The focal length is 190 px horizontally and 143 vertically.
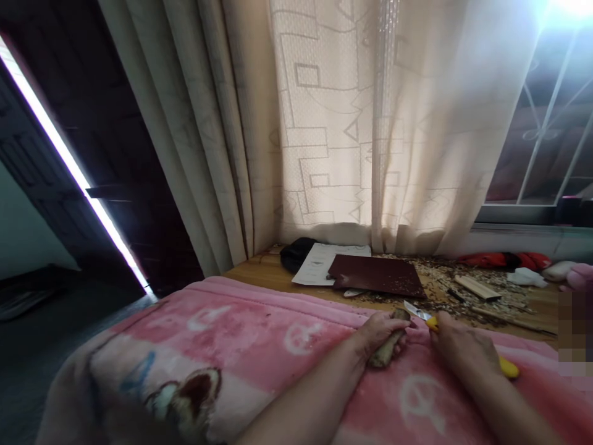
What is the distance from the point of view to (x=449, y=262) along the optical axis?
55.7 cm

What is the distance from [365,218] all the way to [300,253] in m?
0.291

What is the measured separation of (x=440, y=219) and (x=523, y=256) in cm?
27.3

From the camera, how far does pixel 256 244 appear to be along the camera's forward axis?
804 mm

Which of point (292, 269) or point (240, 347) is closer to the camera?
point (240, 347)

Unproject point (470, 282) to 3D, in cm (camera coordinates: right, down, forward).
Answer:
(45.9, 21.3, 43.9)

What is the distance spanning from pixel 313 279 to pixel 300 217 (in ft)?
0.997

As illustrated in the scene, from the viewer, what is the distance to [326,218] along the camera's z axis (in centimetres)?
75.0

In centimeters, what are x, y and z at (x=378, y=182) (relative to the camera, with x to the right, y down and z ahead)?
(24.1, -15.9, 53.6)

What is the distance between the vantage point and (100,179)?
1.231 meters

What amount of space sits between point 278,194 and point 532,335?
2.755ft

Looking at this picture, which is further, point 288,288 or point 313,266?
point 313,266

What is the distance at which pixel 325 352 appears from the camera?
32.7 centimetres

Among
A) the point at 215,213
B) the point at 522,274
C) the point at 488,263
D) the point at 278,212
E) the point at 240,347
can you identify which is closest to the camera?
the point at 240,347

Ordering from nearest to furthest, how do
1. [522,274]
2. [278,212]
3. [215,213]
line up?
1. [522,274]
2. [215,213]
3. [278,212]

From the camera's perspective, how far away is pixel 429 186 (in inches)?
19.77

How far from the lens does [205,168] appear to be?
677 millimetres

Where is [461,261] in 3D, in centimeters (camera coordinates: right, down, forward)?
(54.1, 17.1, 55.0)

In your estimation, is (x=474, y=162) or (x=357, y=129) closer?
(x=474, y=162)

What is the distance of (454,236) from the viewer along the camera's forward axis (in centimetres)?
52.5

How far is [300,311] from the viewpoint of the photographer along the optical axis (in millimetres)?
436

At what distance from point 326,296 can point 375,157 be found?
20.07 inches

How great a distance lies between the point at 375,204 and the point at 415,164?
202 millimetres
